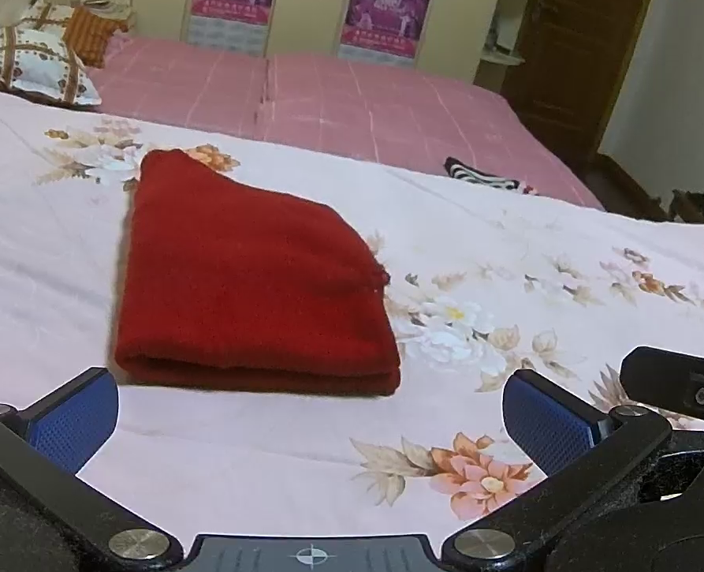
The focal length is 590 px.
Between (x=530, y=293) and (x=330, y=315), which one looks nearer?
(x=330, y=315)

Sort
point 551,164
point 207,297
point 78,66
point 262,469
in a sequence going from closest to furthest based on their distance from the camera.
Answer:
point 262,469
point 207,297
point 78,66
point 551,164

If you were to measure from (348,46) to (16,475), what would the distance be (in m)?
2.952

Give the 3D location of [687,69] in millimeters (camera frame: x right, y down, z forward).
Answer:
(2039, -1238, 2967)

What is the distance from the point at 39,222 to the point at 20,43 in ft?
3.837

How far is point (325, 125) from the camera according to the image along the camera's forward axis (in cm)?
154.7

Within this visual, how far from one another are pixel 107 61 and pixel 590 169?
3049 mm

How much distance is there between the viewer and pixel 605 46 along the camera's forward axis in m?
3.327

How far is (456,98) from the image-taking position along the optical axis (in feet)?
7.024

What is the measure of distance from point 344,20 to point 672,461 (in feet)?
9.581

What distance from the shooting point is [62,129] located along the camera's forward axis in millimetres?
697

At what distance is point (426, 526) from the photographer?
14.58 inches

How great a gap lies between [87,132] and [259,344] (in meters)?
0.471

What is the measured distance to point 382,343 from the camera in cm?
45.8

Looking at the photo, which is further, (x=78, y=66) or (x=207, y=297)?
(x=78, y=66)

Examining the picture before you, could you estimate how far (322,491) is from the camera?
14.73 inches

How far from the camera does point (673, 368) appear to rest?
0.903 ft

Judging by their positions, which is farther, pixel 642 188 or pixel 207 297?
pixel 642 188

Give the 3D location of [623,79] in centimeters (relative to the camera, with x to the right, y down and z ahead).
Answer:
(183.3, -133.0, 347.7)

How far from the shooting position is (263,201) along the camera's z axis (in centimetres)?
58.3

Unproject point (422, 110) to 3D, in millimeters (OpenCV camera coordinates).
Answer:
(235, -570, 1879)

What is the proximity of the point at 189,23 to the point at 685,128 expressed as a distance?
2.826 meters

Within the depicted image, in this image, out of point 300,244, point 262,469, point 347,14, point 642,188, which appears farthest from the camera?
point 642,188
